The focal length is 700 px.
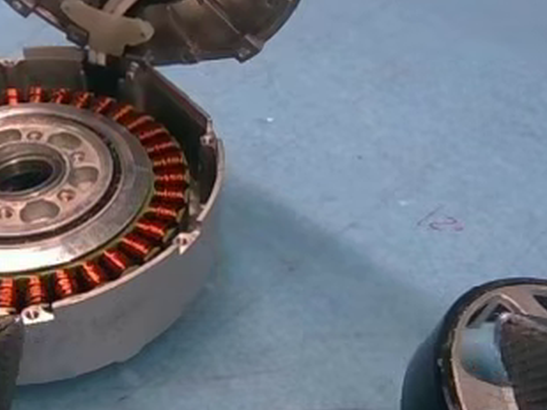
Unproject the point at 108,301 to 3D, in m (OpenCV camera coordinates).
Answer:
(-0.032, 0.019, 0.132)

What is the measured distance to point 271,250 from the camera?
0.628ft

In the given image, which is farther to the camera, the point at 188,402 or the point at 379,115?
the point at 379,115

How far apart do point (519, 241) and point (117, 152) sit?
0.115 metres

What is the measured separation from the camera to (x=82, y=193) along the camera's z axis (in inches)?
6.15

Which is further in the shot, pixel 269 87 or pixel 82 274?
pixel 269 87

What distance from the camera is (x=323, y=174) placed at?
0.711ft

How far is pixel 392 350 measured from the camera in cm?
17.2

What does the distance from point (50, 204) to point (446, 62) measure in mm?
169

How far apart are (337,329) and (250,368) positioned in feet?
0.083

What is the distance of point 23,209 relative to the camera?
0.151 m

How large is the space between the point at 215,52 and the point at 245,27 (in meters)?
0.012

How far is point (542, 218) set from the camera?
21.3cm

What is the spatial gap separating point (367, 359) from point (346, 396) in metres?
0.012

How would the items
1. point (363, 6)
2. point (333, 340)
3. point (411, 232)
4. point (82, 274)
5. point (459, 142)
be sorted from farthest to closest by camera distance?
point (363, 6), point (459, 142), point (411, 232), point (333, 340), point (82, 274)

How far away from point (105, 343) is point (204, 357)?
3.2cm

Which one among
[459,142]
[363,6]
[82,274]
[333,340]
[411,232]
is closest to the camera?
[82,274]

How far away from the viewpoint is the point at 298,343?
6.69 inches

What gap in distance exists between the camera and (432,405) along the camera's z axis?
0.123 metres

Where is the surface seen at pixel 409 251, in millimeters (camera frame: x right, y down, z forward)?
(37, 13, 197)

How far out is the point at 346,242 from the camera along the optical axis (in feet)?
0.646

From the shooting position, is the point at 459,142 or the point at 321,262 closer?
the point at 321,262

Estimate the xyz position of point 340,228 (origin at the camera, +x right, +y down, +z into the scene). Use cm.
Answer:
(1.9, 0.7, 20.1)
